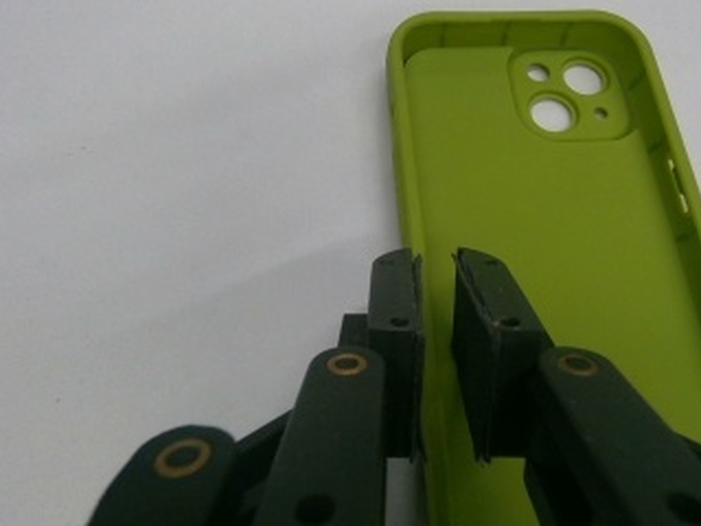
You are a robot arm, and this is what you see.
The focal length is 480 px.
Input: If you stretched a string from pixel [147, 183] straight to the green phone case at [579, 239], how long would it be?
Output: roughly 0.111 m
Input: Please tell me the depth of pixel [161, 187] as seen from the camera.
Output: roughly 0.130 m
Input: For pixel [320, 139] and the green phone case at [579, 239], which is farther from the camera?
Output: pixel [320, 139]
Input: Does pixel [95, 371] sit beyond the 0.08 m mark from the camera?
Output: yes
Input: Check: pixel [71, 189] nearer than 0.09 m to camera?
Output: no
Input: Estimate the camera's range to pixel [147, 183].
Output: roughly 0.131 m
